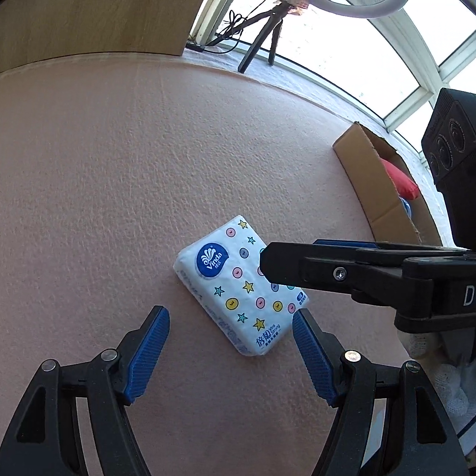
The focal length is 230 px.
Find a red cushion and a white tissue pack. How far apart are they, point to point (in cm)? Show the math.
Red cushion: at (408, 189), depth ≈ 24.5 cm
White tissue pack: at (218, 268), depth ≈ 12.1 cm
Difference across the image ≈ 28.3 cm
Depth difference = 24.5 - 12.1 = 12.4 cm
Distance = √(difference across the image² + depth difference²) = √(28.3² + 12.4²) = 30.9 cm
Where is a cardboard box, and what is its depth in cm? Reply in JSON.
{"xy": [359, 149], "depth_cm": 26.4}
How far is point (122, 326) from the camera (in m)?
0.113
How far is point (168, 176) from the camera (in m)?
0.164
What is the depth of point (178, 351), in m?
0.120
